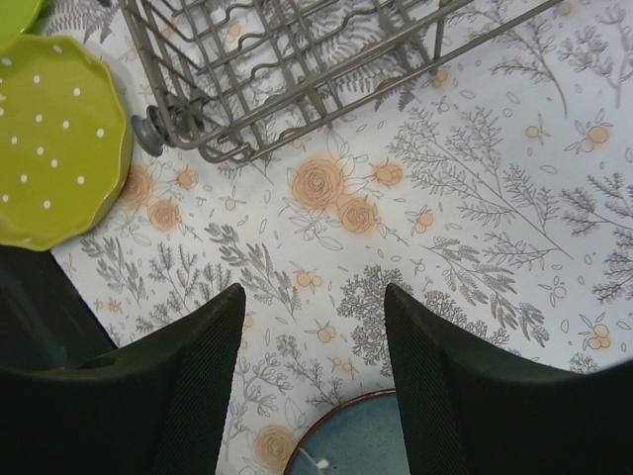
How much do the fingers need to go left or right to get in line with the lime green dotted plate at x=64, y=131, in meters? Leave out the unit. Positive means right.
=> -0.234
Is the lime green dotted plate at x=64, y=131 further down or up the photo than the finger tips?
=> up
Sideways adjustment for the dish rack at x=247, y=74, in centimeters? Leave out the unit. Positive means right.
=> -5.8
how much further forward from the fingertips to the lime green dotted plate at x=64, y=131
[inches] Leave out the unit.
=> 8.9
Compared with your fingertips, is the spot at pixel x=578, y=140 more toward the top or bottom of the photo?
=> top
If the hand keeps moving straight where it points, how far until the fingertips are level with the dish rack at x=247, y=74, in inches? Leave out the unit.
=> 9.3
